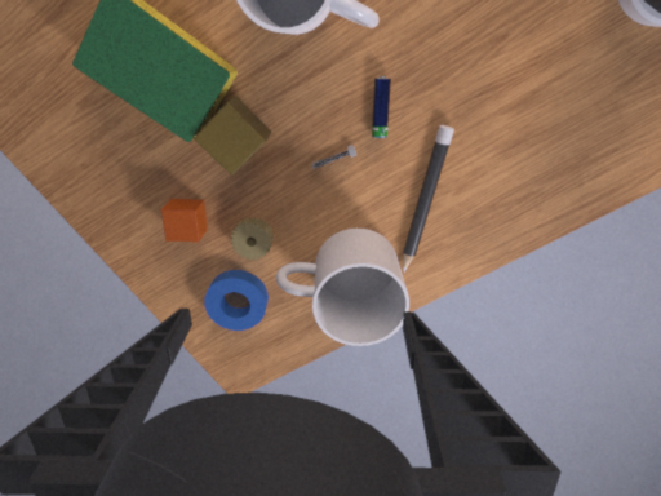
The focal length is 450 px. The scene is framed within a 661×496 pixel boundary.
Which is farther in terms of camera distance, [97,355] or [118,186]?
[97,355]

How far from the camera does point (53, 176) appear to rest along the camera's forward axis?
1.406 feet

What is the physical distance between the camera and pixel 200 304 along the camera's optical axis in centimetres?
48.9

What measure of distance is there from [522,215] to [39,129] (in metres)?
0.47

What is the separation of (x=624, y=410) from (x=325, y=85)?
5.450 feet

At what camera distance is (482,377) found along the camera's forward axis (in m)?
1.46

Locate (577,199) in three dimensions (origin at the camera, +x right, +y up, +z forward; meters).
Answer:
(0.241, 0.047, 0.437)

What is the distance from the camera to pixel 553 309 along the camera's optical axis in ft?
4.43

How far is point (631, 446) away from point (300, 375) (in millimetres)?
1216

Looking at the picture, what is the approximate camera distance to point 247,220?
43.8cm

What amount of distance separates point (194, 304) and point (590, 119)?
1.416 feet

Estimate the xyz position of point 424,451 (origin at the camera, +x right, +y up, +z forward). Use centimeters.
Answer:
(33.6, -73.1, 160.8)

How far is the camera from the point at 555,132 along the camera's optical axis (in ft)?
1.34

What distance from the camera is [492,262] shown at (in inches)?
18.37

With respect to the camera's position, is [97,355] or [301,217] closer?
[301,217]

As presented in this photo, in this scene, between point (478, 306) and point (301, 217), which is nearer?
point (301, 217)

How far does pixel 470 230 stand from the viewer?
45.1 centimetres
